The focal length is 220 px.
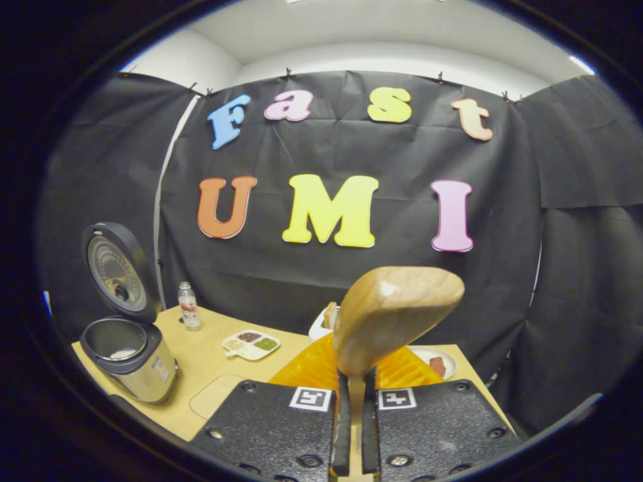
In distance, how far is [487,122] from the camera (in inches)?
25.51

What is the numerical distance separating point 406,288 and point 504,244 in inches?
35.26

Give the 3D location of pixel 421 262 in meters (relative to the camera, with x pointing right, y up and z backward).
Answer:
(0.364, -0.091, -0.720)

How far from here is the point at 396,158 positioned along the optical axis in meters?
0.772

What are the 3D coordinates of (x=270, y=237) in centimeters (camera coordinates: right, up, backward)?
(-20.6, 1.7, -85.3)

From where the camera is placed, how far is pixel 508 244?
0.622 meters

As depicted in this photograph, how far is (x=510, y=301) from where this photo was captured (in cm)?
61.3

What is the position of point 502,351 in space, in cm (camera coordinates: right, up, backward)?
(85.3, -62.3, -62.3)

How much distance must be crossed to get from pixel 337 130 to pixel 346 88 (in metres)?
0.317

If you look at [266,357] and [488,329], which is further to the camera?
[488,329]

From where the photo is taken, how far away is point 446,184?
700 millimetres

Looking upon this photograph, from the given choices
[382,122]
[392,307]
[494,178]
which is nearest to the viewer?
[392,307]

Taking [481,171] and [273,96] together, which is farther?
[273,96]

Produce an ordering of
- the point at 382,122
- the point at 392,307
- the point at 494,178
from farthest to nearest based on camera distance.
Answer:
the point at 382,122, the point at 494,178, the point at 392,307

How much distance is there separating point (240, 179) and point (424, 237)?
811mm

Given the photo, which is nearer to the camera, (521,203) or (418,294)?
(418,294)

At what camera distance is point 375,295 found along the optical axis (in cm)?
6.6

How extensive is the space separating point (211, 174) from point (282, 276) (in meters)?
0.644

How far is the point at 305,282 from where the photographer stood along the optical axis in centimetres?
81.8

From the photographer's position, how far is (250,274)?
85.6 cm

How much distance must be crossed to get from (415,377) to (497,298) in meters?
0.900

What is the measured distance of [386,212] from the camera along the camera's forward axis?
0.771 m

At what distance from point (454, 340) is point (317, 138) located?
3.750 feet
